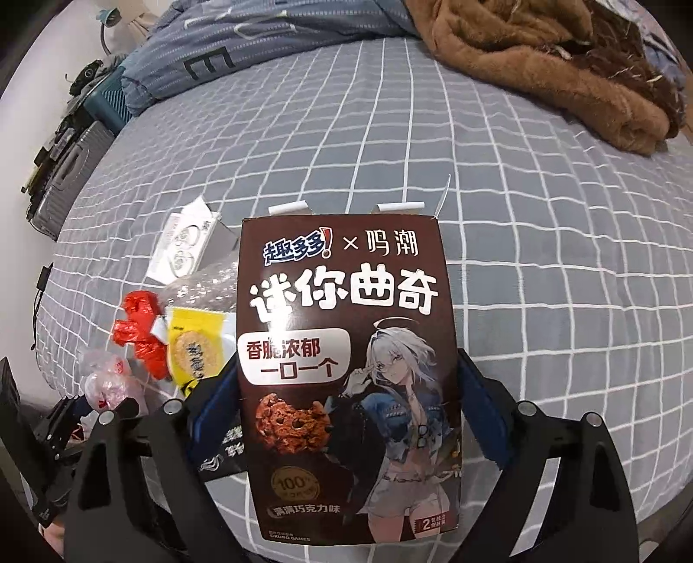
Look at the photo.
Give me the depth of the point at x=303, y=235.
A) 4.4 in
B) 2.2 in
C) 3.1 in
A
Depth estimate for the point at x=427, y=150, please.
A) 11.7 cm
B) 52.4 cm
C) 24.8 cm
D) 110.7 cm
C
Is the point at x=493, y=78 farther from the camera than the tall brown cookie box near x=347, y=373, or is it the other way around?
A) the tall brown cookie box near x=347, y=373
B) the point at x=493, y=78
B
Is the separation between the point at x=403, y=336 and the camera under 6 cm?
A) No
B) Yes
A
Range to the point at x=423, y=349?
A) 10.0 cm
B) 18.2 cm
A
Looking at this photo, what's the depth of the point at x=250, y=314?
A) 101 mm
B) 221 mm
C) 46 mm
A
